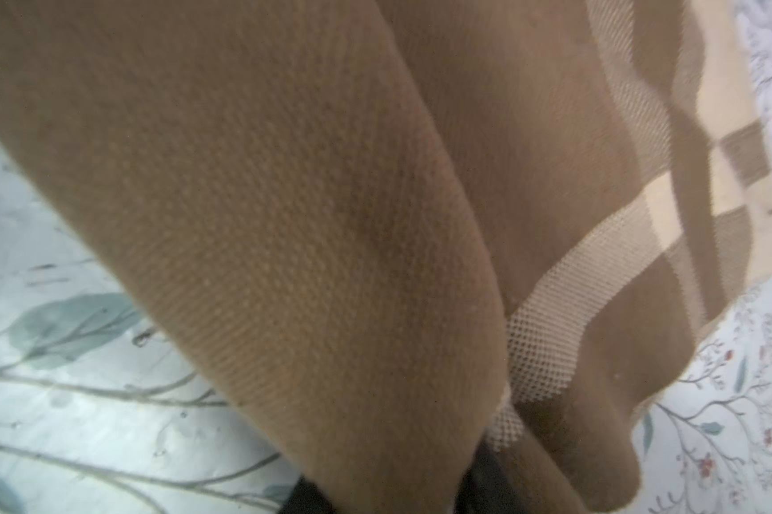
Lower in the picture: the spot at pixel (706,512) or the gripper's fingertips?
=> The spot at pixel (706,512).
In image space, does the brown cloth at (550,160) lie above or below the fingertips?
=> Above.
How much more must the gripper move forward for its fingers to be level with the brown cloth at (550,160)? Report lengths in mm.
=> 50 mm.
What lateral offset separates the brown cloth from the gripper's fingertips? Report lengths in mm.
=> Right: 52 mm.
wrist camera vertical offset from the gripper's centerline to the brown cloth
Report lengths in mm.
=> Up: 70 mm.
